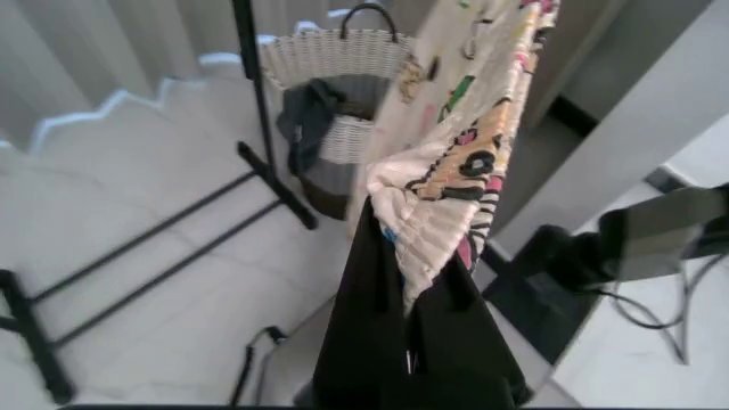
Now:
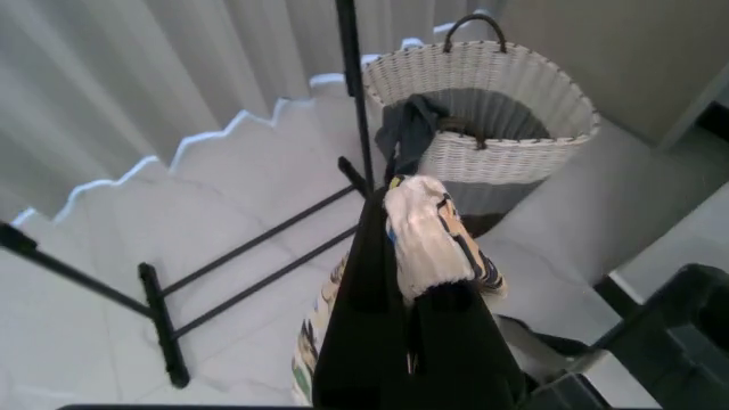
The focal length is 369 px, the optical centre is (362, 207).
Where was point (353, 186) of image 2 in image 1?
[254, 171]
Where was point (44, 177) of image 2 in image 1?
out of view
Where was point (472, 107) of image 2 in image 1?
[368, 93]
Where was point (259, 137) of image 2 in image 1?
[143, 120]
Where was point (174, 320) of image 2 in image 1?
[51, 330]
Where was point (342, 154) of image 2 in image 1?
[240, 138]
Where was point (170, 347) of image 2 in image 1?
[48, 361]
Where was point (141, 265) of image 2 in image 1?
[1, 273]
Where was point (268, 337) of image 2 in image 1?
[170, 334]
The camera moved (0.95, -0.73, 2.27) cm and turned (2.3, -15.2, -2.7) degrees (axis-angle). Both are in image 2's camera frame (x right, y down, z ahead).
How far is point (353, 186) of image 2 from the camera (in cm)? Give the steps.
Same point in image 1: (254, 171)
Lens distortion: small
Without the rotation = (254, 171) rotated by (-2.3, 15.2, 2.7) degrees = (356, 185)
Parallax in x = 356 - 353 = 3 px, too small to triangulate
Depth by eye: about 122.6 cm
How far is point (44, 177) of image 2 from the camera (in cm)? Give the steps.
Same point in image 1: out of view, so can't triangulate
Depth by eye: about 120.4 cm
